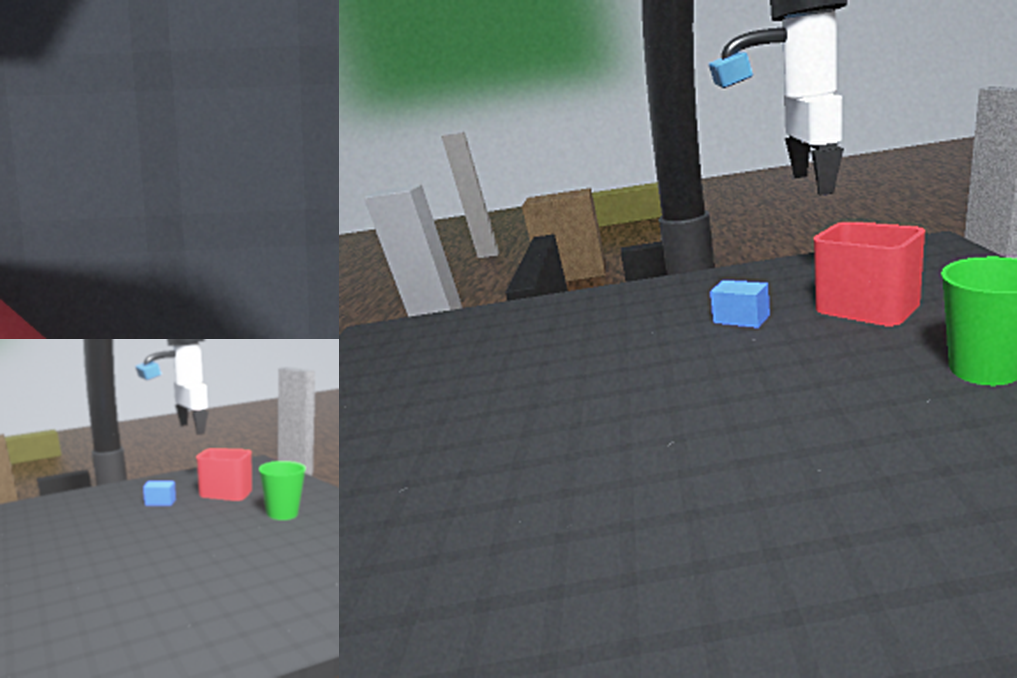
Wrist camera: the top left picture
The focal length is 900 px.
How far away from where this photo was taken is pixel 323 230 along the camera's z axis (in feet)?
0.770

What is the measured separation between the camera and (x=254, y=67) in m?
0.230

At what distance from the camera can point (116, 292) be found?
0.243 meters

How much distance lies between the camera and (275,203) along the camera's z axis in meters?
0.235

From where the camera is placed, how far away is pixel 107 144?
0.779 ft

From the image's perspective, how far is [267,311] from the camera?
0.239m

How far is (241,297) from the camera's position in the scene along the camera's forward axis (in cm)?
24.0
